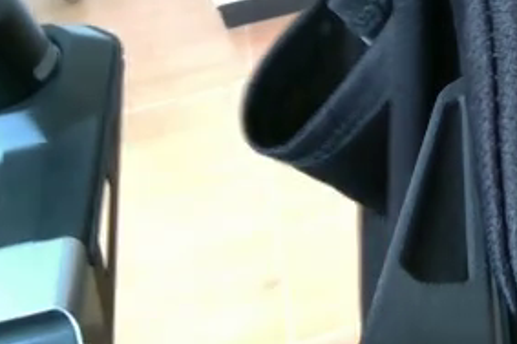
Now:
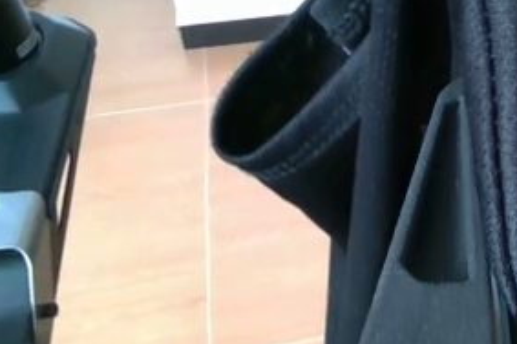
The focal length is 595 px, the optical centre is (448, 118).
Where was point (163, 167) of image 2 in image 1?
[220, 153]
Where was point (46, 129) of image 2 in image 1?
[77, 158]
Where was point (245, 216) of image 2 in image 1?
[308, 195]
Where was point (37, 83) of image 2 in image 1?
[62, 106]
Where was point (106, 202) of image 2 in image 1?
[170, 193]
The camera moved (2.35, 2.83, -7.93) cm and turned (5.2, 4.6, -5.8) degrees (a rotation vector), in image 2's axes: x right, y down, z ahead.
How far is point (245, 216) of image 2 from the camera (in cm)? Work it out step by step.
In image 1: (308, 195)
Lens distortion: small
Without the rotation = (308, 195) rotated by (-5.2, -4.6, 5.8) degrees = (244, 235)
Shift in y = 235 − 216 = 19 px
Pixels from centre = 235 − 118 = 117 px
Depth = (focal length × move down − pixels from centre × move ahead) ÷ shift = (595 × 2.83 − 117 × (-7.93)) ÷ 19 = (1683.85 − (-927.81)) ÷ 19 = 2611.66 ÷ 19 = 137.5 cm
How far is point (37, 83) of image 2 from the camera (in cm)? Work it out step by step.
In image 1: (62, 106)
Lens distortion: too large to triangulate
Depth by eye ≈ 49.8 cm
